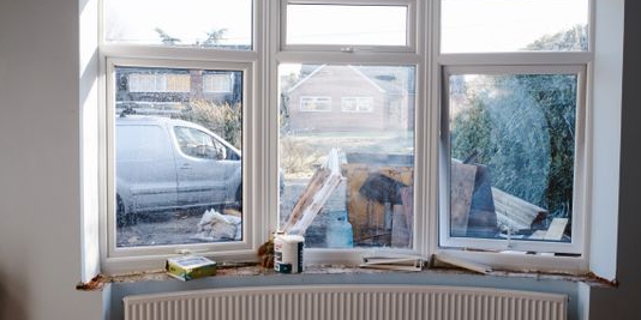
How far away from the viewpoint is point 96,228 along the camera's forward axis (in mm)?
2736

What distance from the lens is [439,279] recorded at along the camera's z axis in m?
2.88

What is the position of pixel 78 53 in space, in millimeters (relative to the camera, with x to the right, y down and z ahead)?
(-1151, -509, 2496)

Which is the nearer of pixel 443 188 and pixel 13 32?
pixel 13 32

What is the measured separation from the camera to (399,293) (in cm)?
280

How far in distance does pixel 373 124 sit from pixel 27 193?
183 cm

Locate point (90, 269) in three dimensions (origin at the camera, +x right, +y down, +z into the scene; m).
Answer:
(-1.16, 0.55, 2.66)

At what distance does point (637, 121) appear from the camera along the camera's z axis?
2587 millimetres

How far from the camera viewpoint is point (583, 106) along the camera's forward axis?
289cm

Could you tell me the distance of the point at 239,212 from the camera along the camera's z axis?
303cm

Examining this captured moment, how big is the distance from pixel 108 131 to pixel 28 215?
22.2 inches

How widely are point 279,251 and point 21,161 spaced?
134 cm

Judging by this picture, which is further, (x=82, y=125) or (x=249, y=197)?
(x=249, y=197)

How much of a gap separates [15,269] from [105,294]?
432 millimetres

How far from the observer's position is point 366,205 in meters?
3.08

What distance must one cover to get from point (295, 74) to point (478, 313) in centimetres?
167

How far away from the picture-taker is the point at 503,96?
117 inches

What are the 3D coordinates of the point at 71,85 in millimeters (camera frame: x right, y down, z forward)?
(-1182, -354, 2492)

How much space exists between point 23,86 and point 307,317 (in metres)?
1.81

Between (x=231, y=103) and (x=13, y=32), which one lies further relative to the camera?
(x=231, y=103)

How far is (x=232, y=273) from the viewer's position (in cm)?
282
